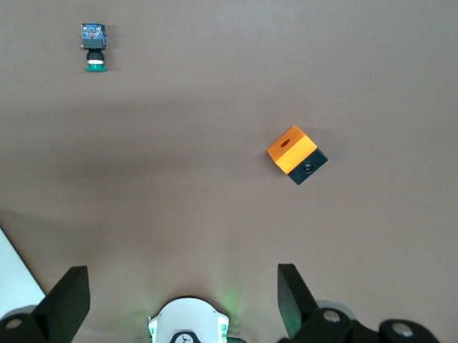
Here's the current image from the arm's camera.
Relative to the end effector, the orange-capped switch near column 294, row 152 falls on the right.
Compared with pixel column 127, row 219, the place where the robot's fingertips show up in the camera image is lower.
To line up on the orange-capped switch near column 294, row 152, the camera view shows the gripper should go up.
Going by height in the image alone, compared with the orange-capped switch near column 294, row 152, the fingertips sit lower.
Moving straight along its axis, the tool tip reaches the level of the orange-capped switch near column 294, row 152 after 39.9 centimeters.
